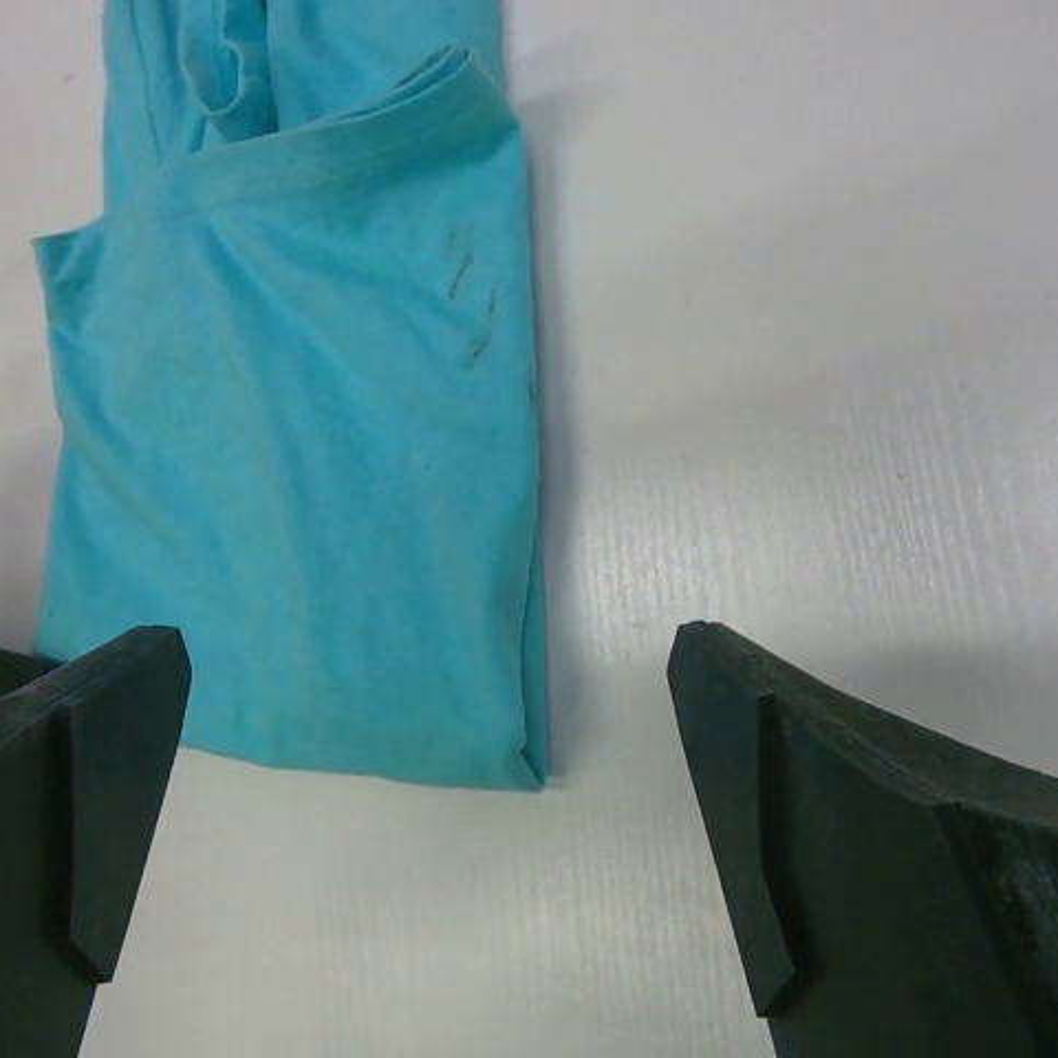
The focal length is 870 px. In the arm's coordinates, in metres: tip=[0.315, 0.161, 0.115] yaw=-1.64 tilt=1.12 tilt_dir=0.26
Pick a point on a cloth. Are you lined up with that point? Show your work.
Cloth: pixel (292, 331)
Going straight down, the gripper lands at: (640, 651)
Error right in the picture ≈ -0.112 m
Error up in the picture ≈ 0.109 m
Picture right, in the arm's axes = (cos(yaw), sin(yaw)) = (cos(-1.64), sin(-1.64)) = (-0.069, -0.998)
Picture up, in the arm's axes = (-sin(yaw), cos(yaw)) = (0.998, -0.069)
Move = error right × picture right + error up × picture up = -0.112 × (-0.069, -0.998) + 0.109 × (0.998, -0.069) = (0.117, 0.104) m
Goal = tip + move = (0.315, 0.161) + (0.117, 0.104) = (0.432, 0.265) m
Length of the move = √(0.117² + 0.104²) = 0.157 m
Lined up (within 0.02 m)? 0.157 ≥ 0.02, so no
